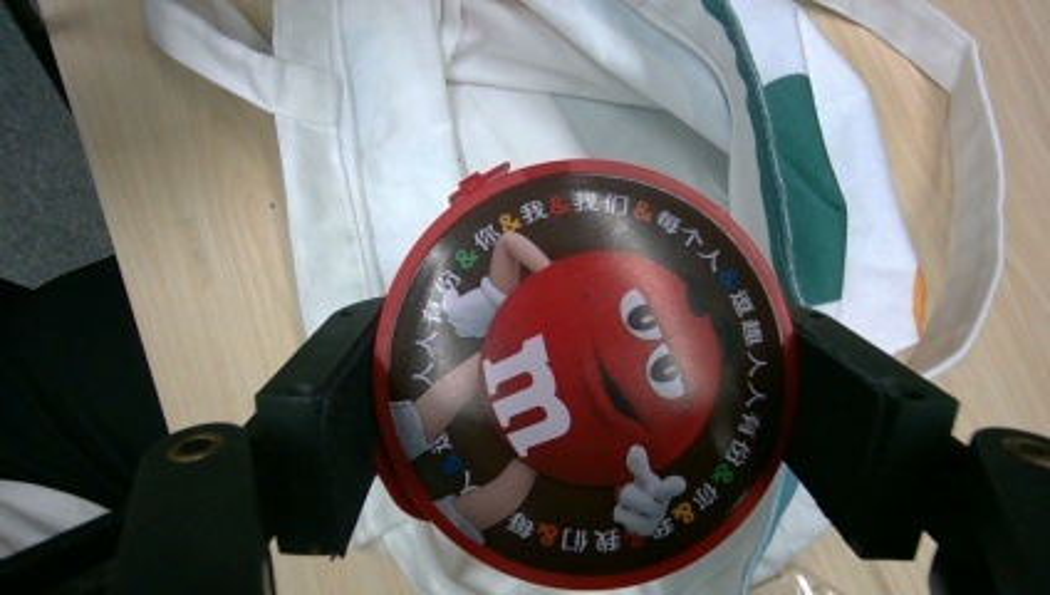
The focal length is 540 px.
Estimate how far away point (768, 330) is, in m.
0.082
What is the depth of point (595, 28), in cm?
23.7
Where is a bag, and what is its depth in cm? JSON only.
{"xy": [417, 92], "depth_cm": 26.4}
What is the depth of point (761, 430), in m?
0.082
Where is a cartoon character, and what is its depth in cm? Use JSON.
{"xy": [593, 370], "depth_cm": 8.0}
